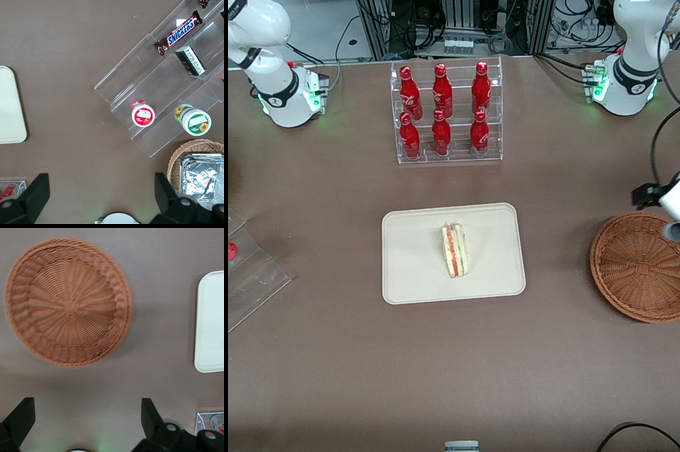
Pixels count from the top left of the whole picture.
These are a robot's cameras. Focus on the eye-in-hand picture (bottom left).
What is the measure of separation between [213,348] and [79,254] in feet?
1.37

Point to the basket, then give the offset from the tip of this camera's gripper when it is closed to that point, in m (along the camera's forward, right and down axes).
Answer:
[68,308], offset (0.288, -0.089, -0.135)

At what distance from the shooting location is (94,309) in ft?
1.48

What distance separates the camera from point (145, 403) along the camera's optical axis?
135mm

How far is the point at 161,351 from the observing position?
1.654ft

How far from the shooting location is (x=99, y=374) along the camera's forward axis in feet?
1.73

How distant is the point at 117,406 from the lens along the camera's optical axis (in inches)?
22.21

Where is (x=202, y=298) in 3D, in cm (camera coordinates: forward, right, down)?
(45.6, 22.2, -10.2)

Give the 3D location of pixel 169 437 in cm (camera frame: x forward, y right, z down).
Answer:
(9.6, 3.0, 5.2)

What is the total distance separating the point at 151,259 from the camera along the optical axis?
1.405ft

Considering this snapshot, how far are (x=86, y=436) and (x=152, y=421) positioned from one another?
57.5 centimetres

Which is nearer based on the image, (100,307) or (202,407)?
(100,307)

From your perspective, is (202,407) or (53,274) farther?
(202,407)

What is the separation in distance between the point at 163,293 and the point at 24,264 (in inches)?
12.78

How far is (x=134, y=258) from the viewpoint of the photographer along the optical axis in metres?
0.43

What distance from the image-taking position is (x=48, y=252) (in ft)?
1.24

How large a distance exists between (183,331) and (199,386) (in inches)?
7.17

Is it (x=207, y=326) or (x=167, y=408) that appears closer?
(x=207, y=326)
